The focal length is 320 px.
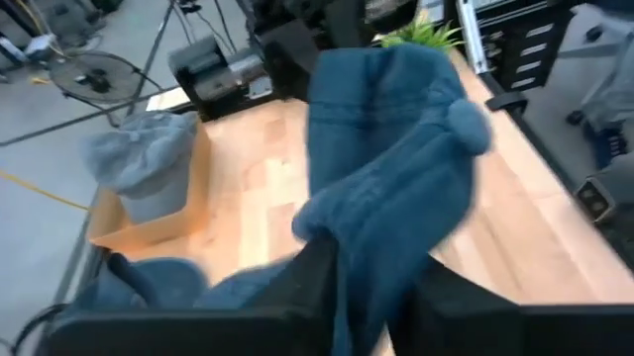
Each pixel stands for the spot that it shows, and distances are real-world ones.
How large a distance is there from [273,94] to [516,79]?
560 millimetres

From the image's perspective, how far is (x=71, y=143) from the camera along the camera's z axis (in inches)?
100.47

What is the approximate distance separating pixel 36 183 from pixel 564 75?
3462mm

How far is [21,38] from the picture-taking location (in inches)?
146.67

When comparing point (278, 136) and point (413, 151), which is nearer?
point (413, 151)

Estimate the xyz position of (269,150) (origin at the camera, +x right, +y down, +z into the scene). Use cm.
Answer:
(-9.6, -5.9, 61.9)

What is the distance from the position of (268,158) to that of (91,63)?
2359 millimetres

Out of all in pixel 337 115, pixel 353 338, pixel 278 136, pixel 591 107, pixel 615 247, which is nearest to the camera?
pixel 353 338

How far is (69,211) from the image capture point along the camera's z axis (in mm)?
2053

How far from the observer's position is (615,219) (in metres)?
0.358

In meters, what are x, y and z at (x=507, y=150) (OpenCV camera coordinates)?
(0.284, -0.046, 0.482)

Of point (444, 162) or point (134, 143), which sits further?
point (134, 143)

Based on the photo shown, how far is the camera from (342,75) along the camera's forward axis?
0.371ft

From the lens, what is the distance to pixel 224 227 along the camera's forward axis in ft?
1.759

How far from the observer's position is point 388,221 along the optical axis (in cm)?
8.4

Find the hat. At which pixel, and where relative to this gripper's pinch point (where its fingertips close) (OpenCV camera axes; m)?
(397, 169), offset (0.011, -0.022, -0.021)

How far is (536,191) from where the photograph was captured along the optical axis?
0.433m

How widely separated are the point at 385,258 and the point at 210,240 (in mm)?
492
